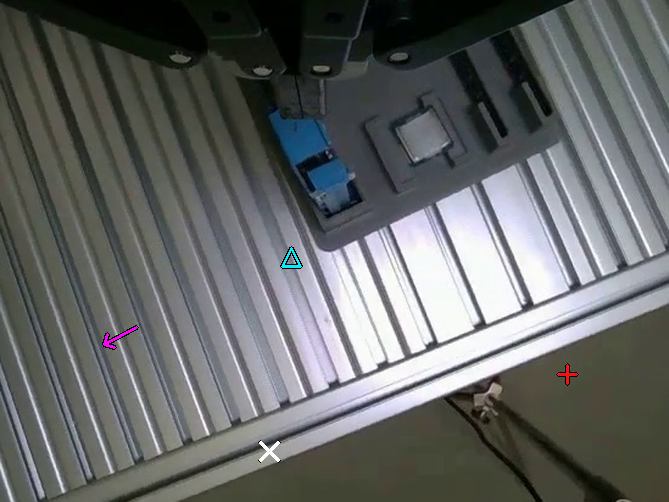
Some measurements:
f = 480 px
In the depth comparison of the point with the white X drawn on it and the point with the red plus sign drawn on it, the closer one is the point with the white X drawn on it.
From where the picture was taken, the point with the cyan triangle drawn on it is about 370 millimeters away.
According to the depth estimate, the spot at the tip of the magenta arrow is 374 millimeters from the camera.
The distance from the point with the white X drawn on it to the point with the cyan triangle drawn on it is 146 millimeters.
